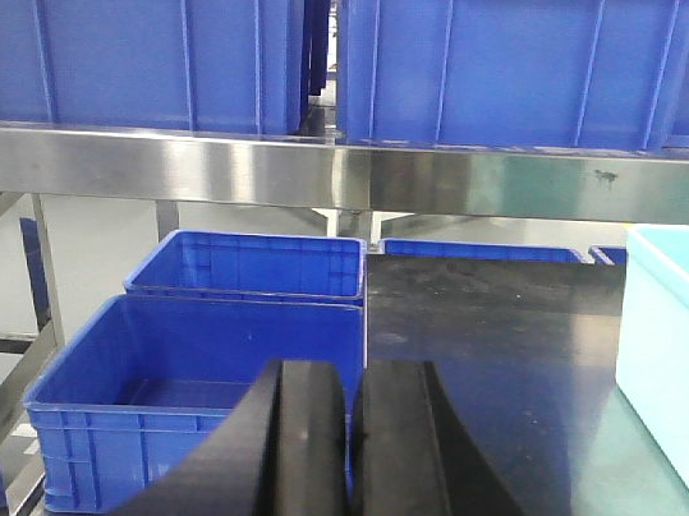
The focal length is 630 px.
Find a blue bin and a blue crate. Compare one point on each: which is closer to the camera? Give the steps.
Blue bin: pixel (196, 263), depth ≈ 142.7 cm
Blue crate: pixel (479, 65), depth ≈ 60.0 cm
Compare the depths: 60.0 < 142.7
Closer: blue crate
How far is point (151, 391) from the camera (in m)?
1.201
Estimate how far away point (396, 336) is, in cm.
48.5
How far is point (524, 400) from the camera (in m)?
0.406
